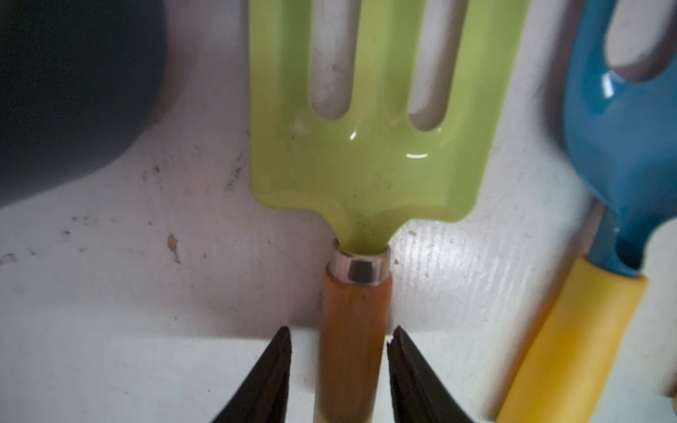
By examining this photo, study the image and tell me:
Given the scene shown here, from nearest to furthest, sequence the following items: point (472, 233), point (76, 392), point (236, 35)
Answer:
1. point (236, 35)
2. point (472, 233)
3. point (76, 392)

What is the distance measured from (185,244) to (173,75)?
0.051 metres

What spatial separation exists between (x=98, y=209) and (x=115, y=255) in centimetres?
1.7

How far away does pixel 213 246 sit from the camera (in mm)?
85

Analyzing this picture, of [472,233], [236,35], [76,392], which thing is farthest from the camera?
[76,392]

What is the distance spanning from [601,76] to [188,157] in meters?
0.122

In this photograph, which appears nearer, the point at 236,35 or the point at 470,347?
the point at 236,35

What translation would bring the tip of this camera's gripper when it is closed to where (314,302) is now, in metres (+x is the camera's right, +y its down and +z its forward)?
(-0.010, -0.015, 0.000)

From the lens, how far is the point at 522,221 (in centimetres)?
8.4

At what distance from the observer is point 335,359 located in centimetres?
8.4

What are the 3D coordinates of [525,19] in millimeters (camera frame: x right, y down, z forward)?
(50, -47, 63)

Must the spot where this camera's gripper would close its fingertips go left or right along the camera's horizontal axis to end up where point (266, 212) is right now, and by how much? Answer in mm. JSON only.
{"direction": "left", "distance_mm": 25}

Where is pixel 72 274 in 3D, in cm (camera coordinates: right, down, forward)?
(-9.7, 2.2, 8.6)

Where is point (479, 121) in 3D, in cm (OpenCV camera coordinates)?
(4.2, -2.4, 7.0)

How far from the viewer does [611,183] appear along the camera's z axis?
0.247ft

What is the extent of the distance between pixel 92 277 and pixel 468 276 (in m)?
0.142

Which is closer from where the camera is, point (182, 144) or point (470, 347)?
point (182, 144)

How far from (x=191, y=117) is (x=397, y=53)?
6.2 centimetres

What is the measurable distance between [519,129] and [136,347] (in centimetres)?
16.3

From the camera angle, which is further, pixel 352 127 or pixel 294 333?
pixel 294 333

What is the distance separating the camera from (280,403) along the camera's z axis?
81mm

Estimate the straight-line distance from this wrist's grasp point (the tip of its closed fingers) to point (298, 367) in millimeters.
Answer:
28

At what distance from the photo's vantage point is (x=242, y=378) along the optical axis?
0.354ft

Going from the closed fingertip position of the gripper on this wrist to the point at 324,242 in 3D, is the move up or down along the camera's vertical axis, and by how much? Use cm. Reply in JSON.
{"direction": "up", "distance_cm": 3.9}

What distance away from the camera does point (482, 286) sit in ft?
0.309

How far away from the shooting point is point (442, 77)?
0.222 feet

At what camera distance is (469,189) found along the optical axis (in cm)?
7.7
